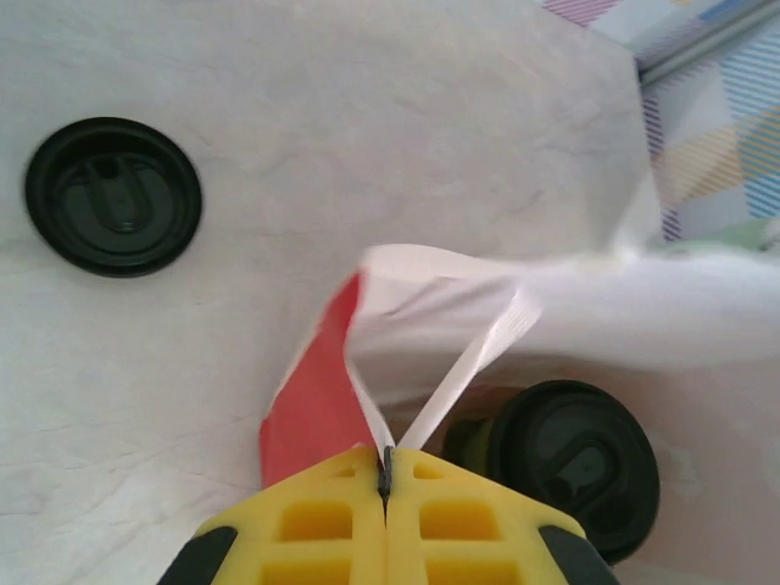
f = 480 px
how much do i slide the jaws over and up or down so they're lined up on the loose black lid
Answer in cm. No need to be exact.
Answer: Left 16 cm and up 0 cm
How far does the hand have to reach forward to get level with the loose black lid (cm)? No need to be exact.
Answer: Approximately 21 cm
